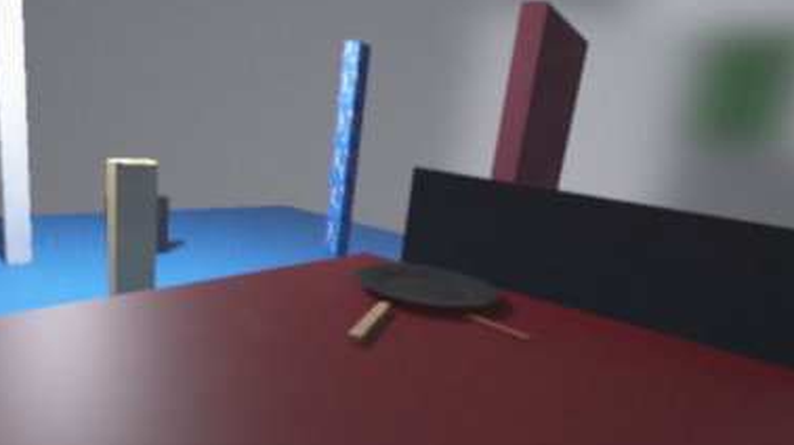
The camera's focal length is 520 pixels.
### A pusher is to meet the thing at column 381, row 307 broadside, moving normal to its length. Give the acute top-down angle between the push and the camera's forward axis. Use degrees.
~77 degrees

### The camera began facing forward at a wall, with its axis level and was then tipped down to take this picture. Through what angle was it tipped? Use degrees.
~9 degrees

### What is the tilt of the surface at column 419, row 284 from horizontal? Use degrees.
~1 degree

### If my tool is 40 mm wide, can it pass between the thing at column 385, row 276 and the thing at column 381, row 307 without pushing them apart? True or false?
False

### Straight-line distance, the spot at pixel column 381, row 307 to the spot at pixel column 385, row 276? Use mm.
~182 mm

